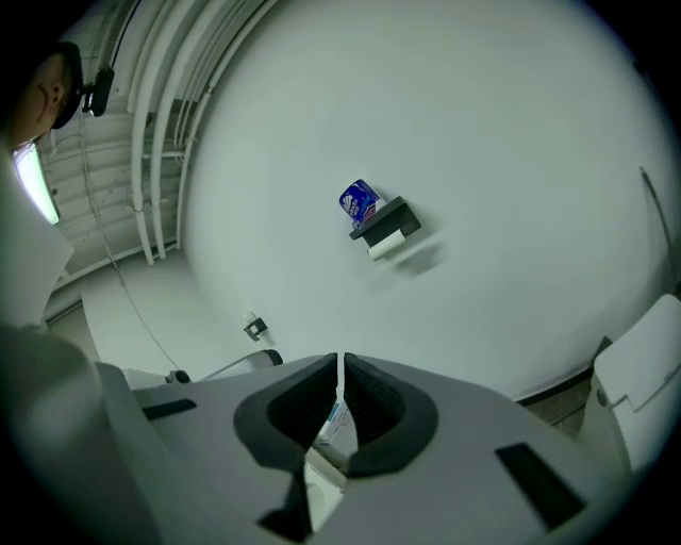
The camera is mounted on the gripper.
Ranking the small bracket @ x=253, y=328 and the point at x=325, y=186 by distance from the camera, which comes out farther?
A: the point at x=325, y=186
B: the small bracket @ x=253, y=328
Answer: B
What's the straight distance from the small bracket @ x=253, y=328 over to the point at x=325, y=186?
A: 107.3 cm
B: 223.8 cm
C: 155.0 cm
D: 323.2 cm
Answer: A
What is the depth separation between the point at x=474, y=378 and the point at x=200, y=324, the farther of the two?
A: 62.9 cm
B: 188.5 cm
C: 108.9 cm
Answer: C
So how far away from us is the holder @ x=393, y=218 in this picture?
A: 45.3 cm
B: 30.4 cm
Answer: A
